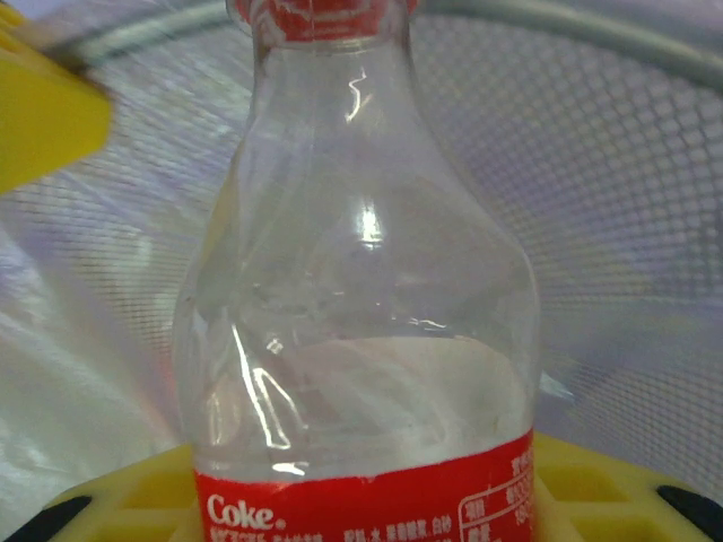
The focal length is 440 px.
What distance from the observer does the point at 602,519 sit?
0.058m

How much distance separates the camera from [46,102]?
102mm

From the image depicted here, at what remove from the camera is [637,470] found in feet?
0.224

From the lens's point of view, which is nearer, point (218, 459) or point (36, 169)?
point (218, 459)

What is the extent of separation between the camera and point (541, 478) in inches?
2.72

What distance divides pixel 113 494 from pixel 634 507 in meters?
0.075

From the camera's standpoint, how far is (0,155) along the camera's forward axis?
97mm

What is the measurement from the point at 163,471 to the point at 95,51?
0.104m

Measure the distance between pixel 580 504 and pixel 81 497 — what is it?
0.237 feet

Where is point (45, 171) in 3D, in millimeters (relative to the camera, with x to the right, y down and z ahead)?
(-81, -26, 111)

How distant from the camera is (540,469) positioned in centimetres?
7.0

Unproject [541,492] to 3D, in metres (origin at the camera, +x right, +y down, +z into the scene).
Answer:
(0.026, 0.032, 0.064)

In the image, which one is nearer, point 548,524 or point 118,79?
point 548,524

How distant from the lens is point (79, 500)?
64 mm

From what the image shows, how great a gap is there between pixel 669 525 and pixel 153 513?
0.069 metres

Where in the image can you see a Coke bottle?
(362,338)

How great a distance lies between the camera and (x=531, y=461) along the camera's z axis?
6.7 cm
